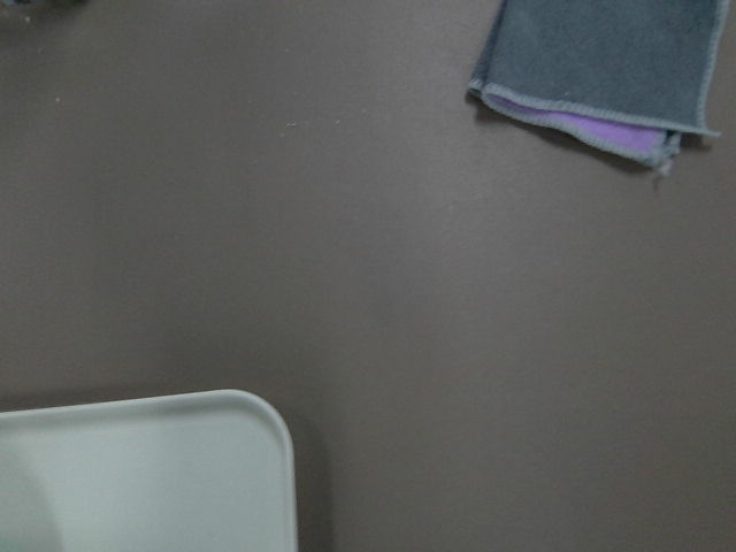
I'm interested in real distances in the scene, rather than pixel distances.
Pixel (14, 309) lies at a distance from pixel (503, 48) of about 31.6 centimeters.
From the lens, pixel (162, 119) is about 32.1 centimeters away.
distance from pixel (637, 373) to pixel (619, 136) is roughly 13.2 centimeters
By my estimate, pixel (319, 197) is 30.7 centimeters from the camera.
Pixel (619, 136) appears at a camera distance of 30.2 centimeters.
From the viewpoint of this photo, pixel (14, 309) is 29.9 centimeters away.
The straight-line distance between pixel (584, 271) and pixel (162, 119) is 26.1 centimeters.
